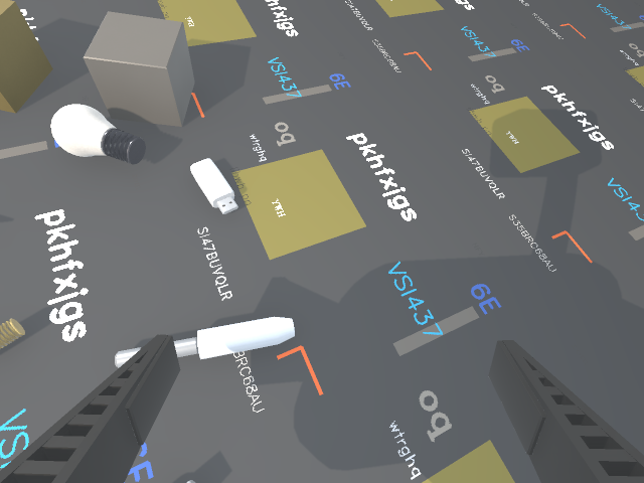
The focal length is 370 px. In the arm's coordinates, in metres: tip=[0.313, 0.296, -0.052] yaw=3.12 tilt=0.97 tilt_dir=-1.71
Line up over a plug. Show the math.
Plug: at (227, 339)
Going straight down, the gripper lands at: (315, 377)
Offset right in the picture ≈ -0.036 m
Offset up in the picture ≈ 0.011 m
Picture right, in the arm's axes = (cos(yaw), sin(yaw)) = (cos(3.12), sin(3.12)) = (-1.000, 0.022)
Picture up, in the arm's axes = (-sin(yaw), cos(yaw)) = (-0.022, -1.000)
Move = offset right * picture right + offset up * picture up = -0.036 * (-1.000, 0.022) + 0.011 * (-0.022, -1.000) = (0.036, -0.012) m
Target = tip + move = (0.313, 0.296) + (0.036, -0.012) = (0.349, 0.284) m
Distance to move = sqrt(0.036^2 + (-0.012)^2) = 0.038 m
Lined up to begin with (within 0.02 m)? 0.038 >= 0.02, so no
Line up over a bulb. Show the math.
Bulb: at (94, 135)
Going straight down, the gripper lands at: (315, 377)
Offset right in the picture ≈ -0.108 m
Offset up in the picture ≈ 0.100 m
Picture right, in the arm's axes = (cos(yaw), sin(yaw)) = (cos(3.12), sin(3.12)) = (-1.000, 0.022)
Picture up, in the arm's axes = (-sin(yaw), cos(yaw)) = (-0.022, -1.000)
Move = offset right * picture right + offset up * picture up = -0.108 * (-1.000, 0.022) + 0.100 * (-0.022, -1.000) = (0.106, -0.102) m
Target = tip + move = (0.313, 0.296) + (0.106, -0.102) = (0.419, 0.194) m
Distance to move = sqrt(0.106^2 + (-0.102)^2) = 0.147 m
Lined up to begin with (within 0.02 m)? 0.147 >= 0.02, so no
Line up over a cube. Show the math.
Cube: at (142, 68)
Going straight down, the gripper lands at: (315, 377)
Offset right in the picture ≈ -0.090 m
Offset up in the picture ≈ 0.129 m
Picture right, in the arm's axes = (cos(yaw), sin(yaw)) = (cos(3.12), sin(3.12)) = (-1.000, 0.022)
Picture up, in the arm's axes = (-sin(yaw), cos(yaw)) = (-0.022, -1.000)
Move = offset right * picture right + offset up * picture up = -0.090 * (-1.000, 0.022) + 0.129 * (-0.022, -1.000) = (0.087, -0.131) m
Target = tip + move = (0.313, 0.296) + (0.087, -0.131) = (0.400, 0.165) m
Distance to move = sqrt(0.087^2 + (-0.131)^2) = 0.157 m
Lined up to begin with (within 0.02 m)? 0.157 >= 0.02, so no
